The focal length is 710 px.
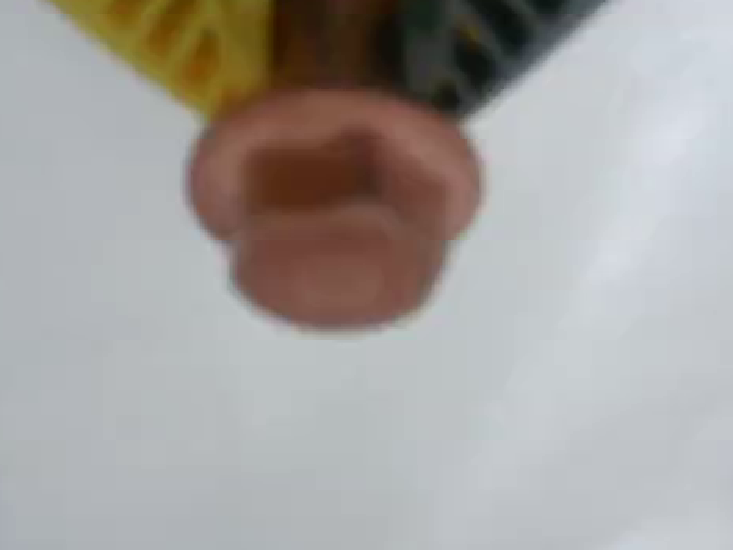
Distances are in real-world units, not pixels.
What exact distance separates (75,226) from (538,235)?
0.147 metres

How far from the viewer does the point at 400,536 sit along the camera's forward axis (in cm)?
24.6

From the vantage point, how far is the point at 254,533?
9.77 inches

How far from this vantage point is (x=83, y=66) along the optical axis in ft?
0.709

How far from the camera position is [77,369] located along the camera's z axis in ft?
0.780

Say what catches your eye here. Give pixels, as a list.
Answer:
- copper-coloured flanged bolt (334,213)

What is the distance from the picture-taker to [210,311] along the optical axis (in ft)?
0.762

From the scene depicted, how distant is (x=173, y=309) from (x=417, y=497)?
0.341 ft

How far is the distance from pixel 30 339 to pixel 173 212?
0.066 m

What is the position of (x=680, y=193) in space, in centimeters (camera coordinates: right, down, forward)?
(9.5, -2.5, 21.9)

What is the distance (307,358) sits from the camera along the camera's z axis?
234mm

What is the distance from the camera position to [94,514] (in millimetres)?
249

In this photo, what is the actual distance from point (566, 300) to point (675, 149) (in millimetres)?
55

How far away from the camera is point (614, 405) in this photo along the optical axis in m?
0.234

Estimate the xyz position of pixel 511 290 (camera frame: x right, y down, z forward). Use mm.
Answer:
(46, 5, 227)
